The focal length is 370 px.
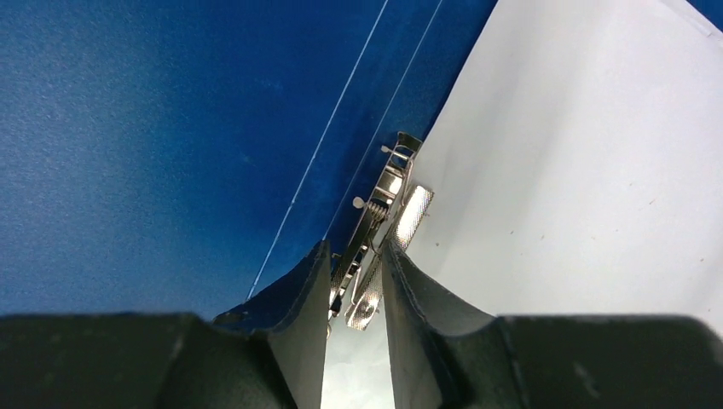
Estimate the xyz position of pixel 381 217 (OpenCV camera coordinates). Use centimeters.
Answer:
(0.9, 0.5, 15.6)

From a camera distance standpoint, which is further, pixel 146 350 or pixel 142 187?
pixel 142 187

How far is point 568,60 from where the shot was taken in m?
0.15

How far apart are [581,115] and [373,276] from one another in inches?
4.42

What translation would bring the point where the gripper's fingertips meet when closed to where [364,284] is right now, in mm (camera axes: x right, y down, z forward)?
(3, 17, 13)

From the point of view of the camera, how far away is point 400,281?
0.10m

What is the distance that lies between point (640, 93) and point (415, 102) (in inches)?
3.88

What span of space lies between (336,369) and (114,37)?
0.534 feet

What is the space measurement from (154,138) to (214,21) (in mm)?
49

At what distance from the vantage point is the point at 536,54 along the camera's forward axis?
0.483 feet

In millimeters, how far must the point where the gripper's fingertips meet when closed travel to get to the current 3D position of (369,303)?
32

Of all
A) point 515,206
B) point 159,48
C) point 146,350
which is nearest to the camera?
point 146,350

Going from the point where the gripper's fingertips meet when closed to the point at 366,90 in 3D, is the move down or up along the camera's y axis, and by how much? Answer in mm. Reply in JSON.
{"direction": "up", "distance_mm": 62}

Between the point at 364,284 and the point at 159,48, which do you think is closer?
the point at 159,48

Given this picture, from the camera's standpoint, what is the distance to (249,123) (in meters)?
0.14

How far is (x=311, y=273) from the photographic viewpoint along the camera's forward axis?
0.10 m

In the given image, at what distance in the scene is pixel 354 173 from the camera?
5.96 inches

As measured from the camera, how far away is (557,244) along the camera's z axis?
17.0cm

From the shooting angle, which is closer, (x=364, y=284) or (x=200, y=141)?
(x=200, y=141)

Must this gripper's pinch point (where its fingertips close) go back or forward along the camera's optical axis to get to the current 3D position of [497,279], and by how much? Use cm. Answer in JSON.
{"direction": "forward", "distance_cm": 2.1}

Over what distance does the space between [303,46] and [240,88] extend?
2.8cm

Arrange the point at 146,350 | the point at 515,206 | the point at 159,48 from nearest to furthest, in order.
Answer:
the point at 146,350, the point at 159,48, the point at 515,206

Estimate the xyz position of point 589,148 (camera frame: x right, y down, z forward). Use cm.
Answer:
(10.0, -2.5, 16.0)

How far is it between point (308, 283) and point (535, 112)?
0.12 m

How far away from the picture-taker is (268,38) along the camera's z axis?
0.14 meters

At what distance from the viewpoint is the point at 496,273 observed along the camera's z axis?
17.0 centimetres

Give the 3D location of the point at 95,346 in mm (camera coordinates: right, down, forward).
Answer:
(-23, 12, 32)
